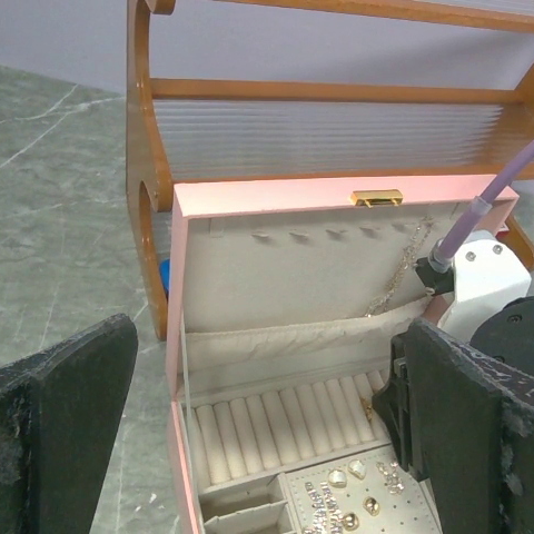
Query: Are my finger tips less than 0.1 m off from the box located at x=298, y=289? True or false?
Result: False
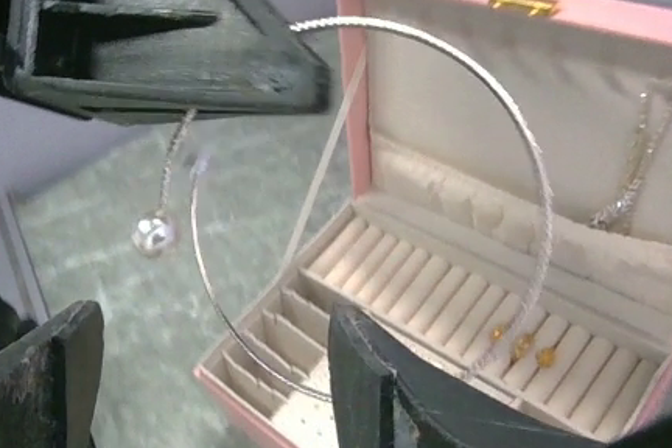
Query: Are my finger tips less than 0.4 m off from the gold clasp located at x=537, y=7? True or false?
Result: True
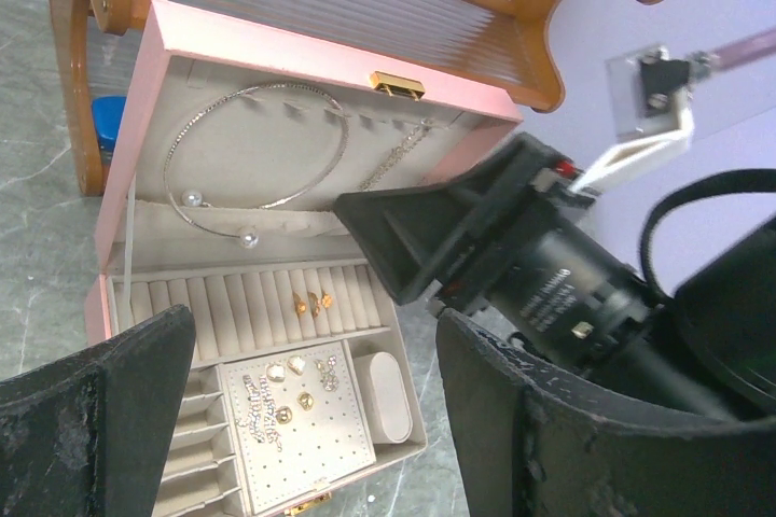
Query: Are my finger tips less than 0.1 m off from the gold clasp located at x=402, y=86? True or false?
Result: False
